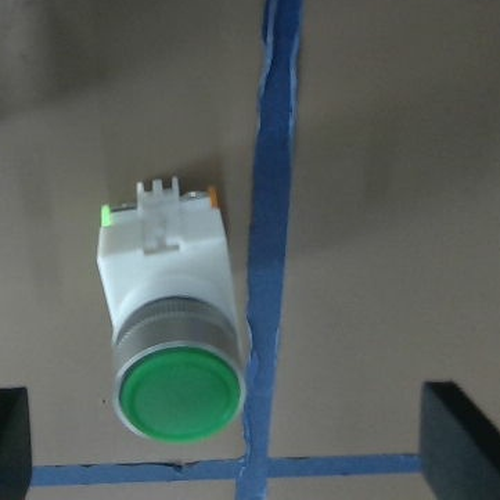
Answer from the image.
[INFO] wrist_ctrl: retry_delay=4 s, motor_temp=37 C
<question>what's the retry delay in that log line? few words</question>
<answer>4 s</answer>
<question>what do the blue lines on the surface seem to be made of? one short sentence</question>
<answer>They look like strips of blue adhesive tape.</answer>
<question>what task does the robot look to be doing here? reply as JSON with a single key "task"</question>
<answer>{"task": "positioning the gripper to pick up a push button"}</answer>
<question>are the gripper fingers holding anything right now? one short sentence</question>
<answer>No, the gripper fingers aren't holding anything.</answer>
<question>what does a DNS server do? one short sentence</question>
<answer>It translates domain names into IP addresses.</answer>
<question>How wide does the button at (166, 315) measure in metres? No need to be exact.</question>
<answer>0.03 meters</answer>
